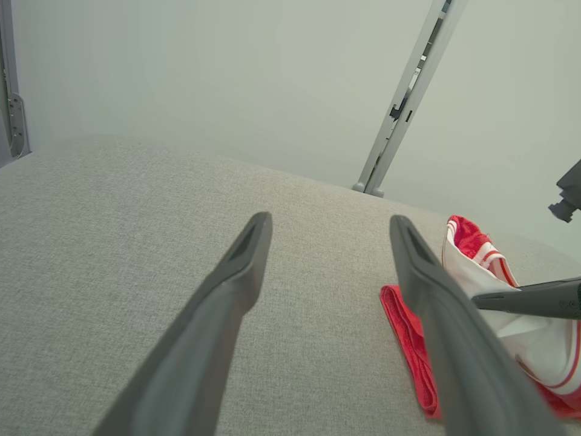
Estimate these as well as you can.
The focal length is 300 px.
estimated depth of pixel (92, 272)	27cm
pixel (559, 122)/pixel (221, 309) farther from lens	pixel (559, 122)
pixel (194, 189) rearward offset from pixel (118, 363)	19cm
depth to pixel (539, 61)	72cm
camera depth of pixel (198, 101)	82cm
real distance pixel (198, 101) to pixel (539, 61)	96cm
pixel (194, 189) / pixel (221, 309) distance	35cm
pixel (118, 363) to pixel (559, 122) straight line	117cm
